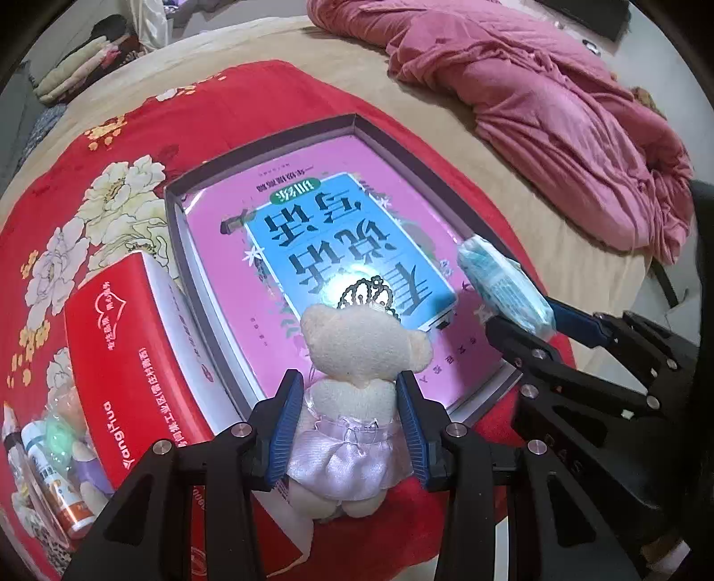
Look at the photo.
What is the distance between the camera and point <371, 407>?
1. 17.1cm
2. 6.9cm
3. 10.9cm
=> 3
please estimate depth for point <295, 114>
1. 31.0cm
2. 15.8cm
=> 1
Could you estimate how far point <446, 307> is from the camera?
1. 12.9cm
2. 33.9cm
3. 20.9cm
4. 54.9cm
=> 3
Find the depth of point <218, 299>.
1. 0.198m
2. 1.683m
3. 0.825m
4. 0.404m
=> 1
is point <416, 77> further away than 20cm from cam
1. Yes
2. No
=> 1
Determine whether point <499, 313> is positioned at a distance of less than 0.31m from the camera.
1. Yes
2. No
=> 1
